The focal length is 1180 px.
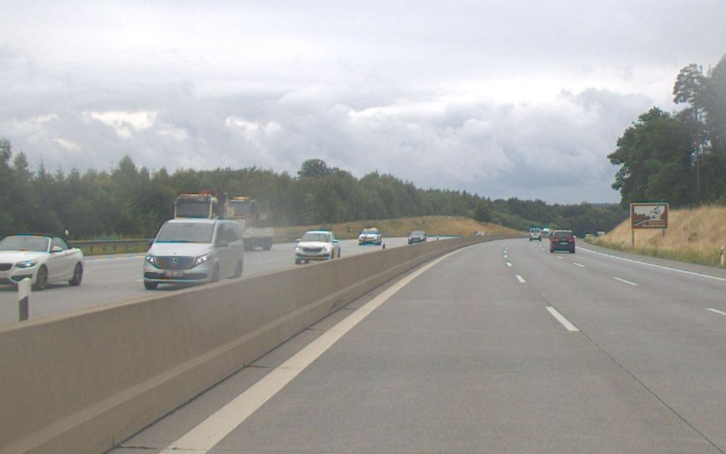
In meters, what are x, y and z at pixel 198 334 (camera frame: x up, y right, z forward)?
(-0.97, -1.54, 11.43)

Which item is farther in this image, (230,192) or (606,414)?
(230,192)

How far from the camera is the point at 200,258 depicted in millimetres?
34389

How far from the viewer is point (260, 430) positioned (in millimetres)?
9219

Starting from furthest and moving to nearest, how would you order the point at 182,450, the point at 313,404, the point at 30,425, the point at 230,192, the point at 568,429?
the point at 230,192 → the point at 313,404 → the point at 568,429 → the point at 182,450 → the point at 30,425

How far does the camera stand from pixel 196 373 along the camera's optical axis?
10.9m

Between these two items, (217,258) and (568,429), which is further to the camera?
(217,258)

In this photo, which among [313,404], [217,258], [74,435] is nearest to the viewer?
[74,435]

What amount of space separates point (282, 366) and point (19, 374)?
6523mm

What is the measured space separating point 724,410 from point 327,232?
49.6m

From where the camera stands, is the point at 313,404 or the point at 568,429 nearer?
the point at 568,429

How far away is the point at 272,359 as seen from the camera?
14.3 metres

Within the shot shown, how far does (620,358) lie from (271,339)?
14.3 feet

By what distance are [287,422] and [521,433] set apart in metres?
1.90

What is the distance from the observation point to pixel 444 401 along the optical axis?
1081cm

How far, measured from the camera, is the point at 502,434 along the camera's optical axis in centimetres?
896

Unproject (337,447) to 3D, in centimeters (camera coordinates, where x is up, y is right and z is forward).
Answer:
(-150, -18, 855)

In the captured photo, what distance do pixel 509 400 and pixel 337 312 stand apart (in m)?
11.4

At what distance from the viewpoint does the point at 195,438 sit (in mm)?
8927

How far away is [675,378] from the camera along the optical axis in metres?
12.4

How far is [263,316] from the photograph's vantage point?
14.9 m

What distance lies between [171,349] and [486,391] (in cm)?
301

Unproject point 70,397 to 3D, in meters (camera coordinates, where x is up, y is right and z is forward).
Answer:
(-1.03, -1.84, 7.74)
